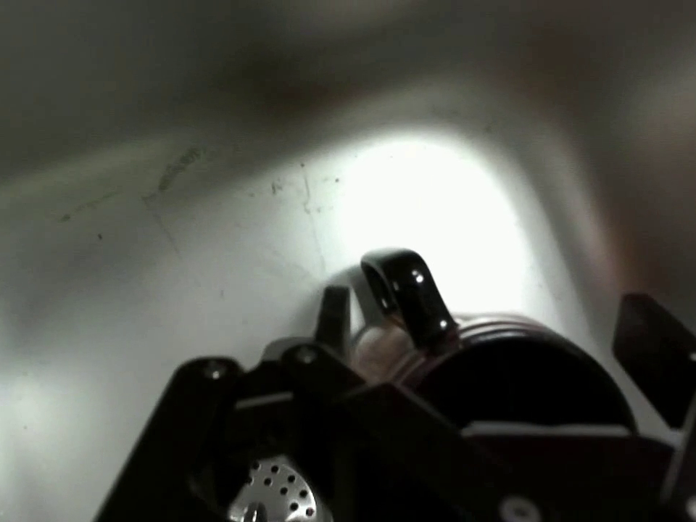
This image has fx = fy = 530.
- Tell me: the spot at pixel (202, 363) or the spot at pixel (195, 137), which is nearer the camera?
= spot at pixel (202, 363)
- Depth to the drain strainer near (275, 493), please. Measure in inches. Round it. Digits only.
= 10
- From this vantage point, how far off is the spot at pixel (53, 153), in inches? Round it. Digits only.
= 8
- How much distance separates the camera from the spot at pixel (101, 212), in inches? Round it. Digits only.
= 9
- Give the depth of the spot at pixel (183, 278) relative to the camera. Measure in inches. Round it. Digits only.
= 9
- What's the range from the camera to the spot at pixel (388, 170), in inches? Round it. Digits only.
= 10
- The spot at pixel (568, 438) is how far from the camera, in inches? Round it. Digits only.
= 4
